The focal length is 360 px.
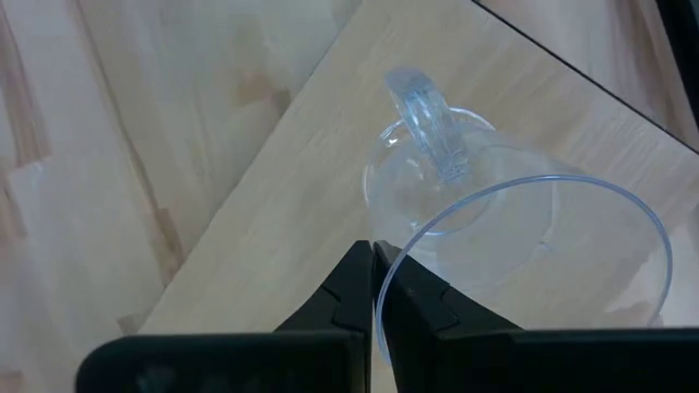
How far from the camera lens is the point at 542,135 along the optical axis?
0.592 ft

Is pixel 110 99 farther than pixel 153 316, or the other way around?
pixel 110 99

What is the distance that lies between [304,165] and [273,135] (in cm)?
2.3

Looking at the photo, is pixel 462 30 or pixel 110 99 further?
pixel 110 99

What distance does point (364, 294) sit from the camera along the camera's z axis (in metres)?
0.072

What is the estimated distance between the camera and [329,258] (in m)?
0.195

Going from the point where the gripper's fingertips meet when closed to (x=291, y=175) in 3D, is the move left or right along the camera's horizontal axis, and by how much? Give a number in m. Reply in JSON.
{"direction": "left", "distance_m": 0.041}

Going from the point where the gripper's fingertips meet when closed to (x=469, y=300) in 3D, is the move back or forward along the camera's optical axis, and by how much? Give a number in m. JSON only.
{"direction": "back", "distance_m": 0.039}

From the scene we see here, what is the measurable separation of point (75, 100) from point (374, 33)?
0.217 metres

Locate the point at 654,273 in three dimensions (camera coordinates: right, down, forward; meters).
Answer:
(0.189, 0.047, 0.216)

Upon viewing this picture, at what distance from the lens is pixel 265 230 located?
19.7 cm

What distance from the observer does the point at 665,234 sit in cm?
17.6

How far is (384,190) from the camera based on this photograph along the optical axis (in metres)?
0.190

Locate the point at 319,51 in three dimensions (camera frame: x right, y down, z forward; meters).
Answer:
(-0.018, -0.094, 0.230)

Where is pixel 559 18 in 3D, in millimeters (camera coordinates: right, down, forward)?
(128, -108, 212)

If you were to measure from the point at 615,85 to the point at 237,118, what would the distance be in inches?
9.31

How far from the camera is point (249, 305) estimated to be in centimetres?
20.0

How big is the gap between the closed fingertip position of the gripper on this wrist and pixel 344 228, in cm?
8.5

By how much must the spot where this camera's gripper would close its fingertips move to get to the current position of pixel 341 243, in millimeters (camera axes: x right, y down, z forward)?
(-14, 7, 85)

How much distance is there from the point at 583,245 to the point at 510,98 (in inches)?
3.30

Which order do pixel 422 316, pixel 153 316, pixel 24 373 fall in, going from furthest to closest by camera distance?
pixel 24 373 → pixel 153 316 → pixel 422 316

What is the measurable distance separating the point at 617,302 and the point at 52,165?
393 mm

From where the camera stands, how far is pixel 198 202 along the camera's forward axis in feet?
0.802

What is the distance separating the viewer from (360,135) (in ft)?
0.621

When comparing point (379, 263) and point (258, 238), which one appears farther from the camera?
point (258, 238)

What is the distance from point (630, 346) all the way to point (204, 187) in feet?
0.800

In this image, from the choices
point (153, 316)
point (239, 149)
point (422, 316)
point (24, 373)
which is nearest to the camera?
point (422, 316)
